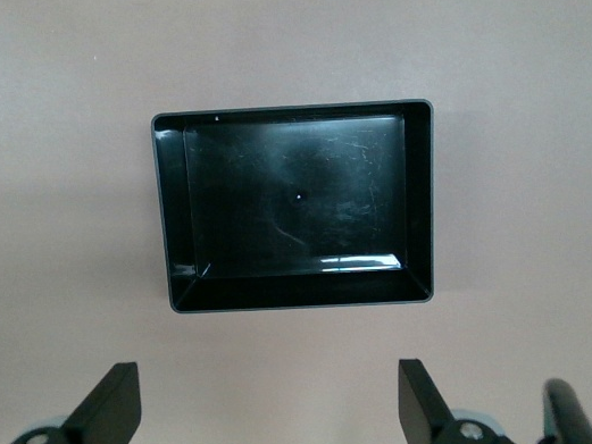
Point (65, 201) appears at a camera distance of 623 mm.
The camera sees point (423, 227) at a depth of 566 mm.
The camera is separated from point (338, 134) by 577 mm.
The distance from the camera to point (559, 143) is 588 mm.
